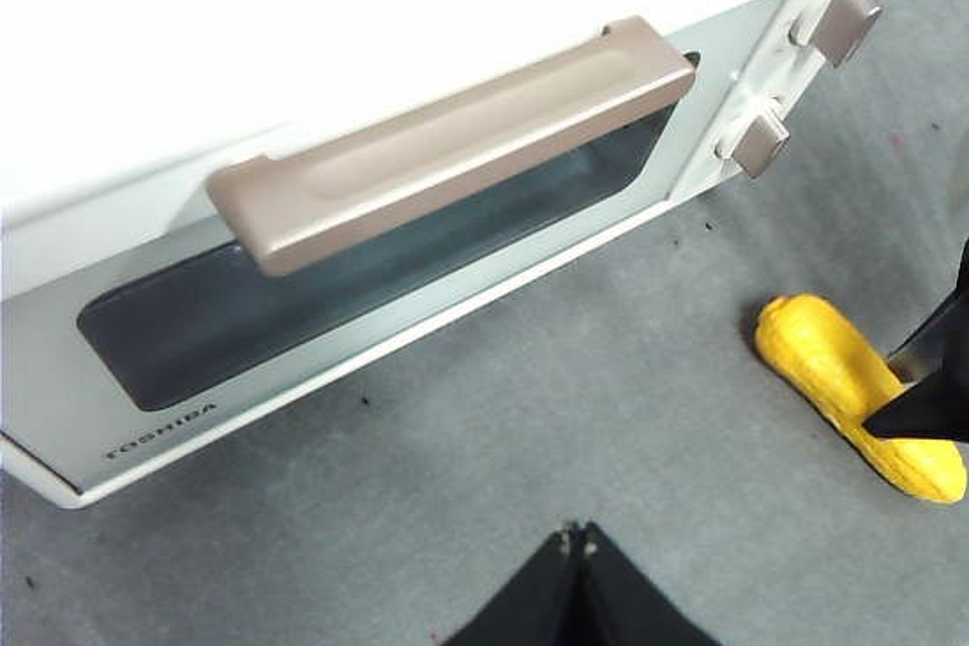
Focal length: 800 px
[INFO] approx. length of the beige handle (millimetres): 133
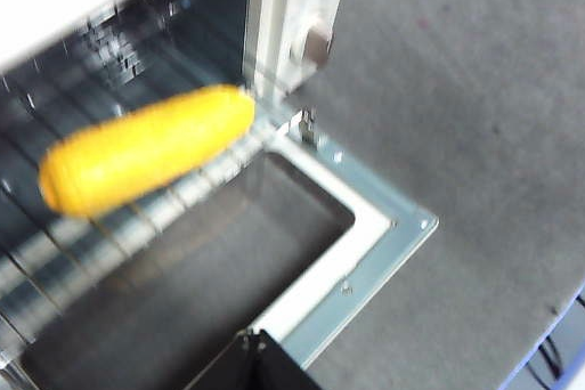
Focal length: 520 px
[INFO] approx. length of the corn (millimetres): 134
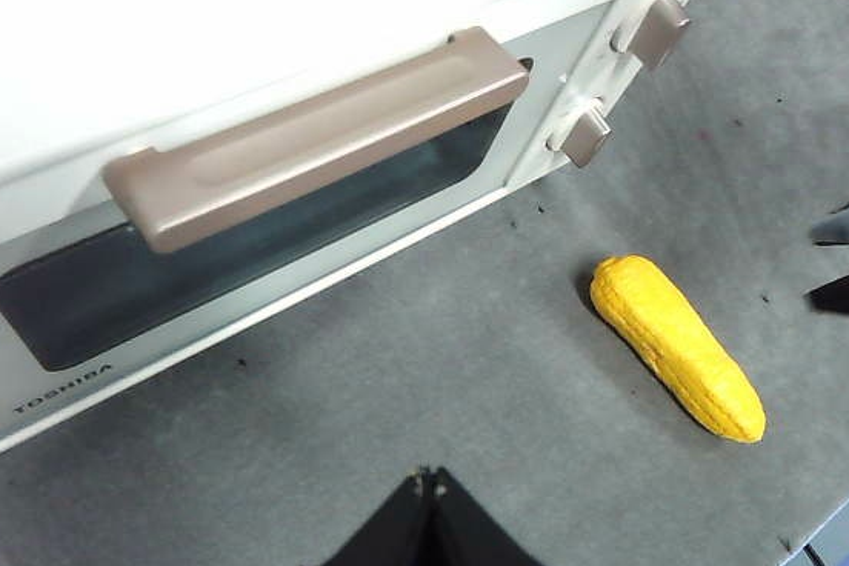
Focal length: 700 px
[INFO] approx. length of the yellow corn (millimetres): 136
